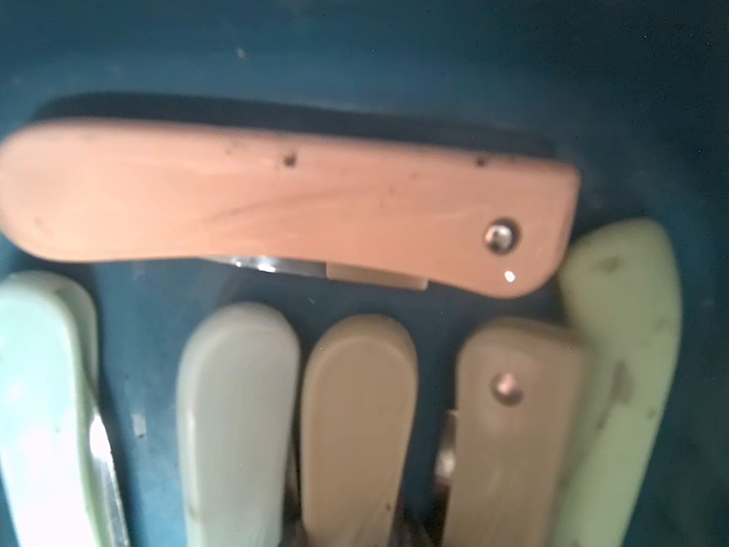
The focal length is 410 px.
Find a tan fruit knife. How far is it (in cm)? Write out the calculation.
Position in the image: (359, 401)
Edges: (300, 495), (398, 498)
Size in pixels = √((398 − 300)² + (498 − 495)²) = 98 px
Real size ≈ 2.0 cm
Distance = focal length × real size / size in pixels = 410 × 2.0 / 98 = 8.4 cm
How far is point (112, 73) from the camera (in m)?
0.072
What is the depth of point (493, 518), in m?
0.080
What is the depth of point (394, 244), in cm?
7.0
